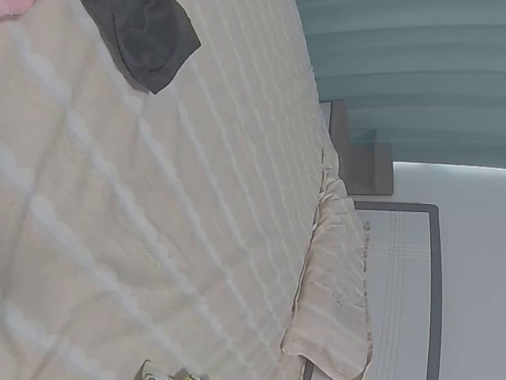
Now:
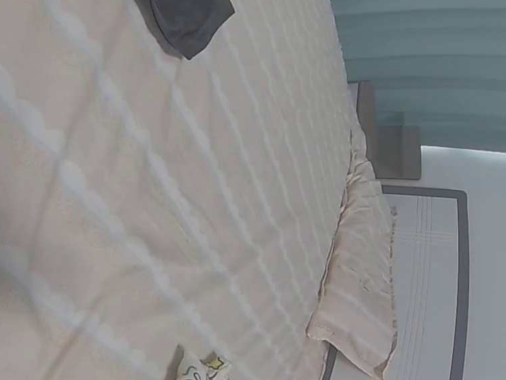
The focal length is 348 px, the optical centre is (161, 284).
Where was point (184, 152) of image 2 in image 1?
[151, 181]
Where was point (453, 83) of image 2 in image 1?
[424, 100]
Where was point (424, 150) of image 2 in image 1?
[396, 165]
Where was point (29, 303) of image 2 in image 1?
[4, 329]
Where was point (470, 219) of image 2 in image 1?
[442, 232]
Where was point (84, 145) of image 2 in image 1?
[54, 180]
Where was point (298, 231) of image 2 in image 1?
[269, 251]
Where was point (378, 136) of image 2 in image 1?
[350, 153]
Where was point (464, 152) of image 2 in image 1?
[436, 167]
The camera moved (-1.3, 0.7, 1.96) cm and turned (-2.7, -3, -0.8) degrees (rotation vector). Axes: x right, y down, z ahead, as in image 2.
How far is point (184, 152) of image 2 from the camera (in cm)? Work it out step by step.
In image 1: (151, 181)
Lens distortion: too large to triangulate
Estimated depth ≈ 33.4 cm
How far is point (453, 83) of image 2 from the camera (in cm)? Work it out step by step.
In image 1: (424, 100)
Lens distortion: too large to triangulate
Estimated depth ≈ 106.3 cm
